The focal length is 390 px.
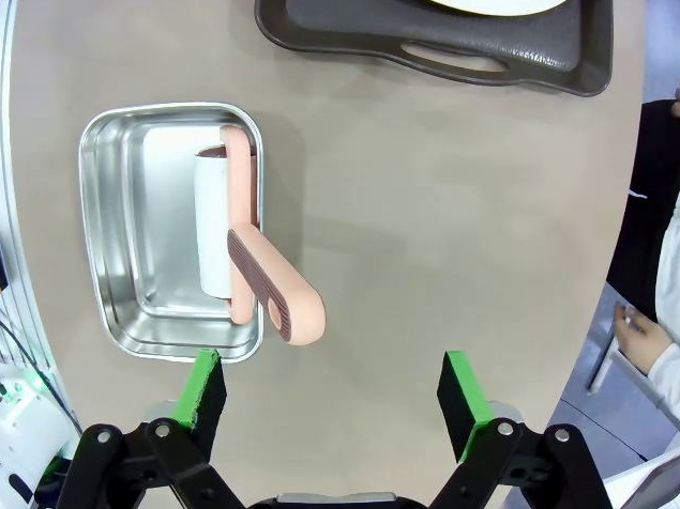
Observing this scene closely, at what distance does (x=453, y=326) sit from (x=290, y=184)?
0.638 ft

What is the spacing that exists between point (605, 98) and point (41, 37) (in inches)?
19.61

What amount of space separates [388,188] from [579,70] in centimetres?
19.8

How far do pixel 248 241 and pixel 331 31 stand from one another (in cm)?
16.2

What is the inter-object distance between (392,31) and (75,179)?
0.907ft

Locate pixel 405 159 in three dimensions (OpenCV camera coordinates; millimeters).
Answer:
(50, -72, 287)

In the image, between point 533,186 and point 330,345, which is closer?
point 533,186

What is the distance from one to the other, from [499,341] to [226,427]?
0.294 metres

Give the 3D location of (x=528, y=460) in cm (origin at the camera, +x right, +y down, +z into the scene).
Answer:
(4.9, 5.3, 8.2)

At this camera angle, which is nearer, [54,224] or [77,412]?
[54,224]

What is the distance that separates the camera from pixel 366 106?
0.271 metres

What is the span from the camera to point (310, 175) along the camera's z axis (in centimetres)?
28.6

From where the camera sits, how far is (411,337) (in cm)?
34.6

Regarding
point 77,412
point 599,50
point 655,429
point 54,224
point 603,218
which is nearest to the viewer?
point 599,50

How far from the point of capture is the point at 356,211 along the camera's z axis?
29.9 centimetres

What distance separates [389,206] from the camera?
0.300 meters

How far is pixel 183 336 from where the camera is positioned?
291 millimetres

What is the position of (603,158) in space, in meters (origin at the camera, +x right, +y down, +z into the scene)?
(0.247, -0.091, 0.298)

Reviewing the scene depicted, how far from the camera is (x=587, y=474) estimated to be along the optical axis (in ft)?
0.226

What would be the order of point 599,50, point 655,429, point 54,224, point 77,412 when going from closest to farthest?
point 599,50, point 54,224, point 77,412, point 655,429

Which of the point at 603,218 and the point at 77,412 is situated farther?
the point at 77,412

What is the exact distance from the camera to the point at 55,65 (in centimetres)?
22.9

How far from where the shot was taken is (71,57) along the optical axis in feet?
0.754
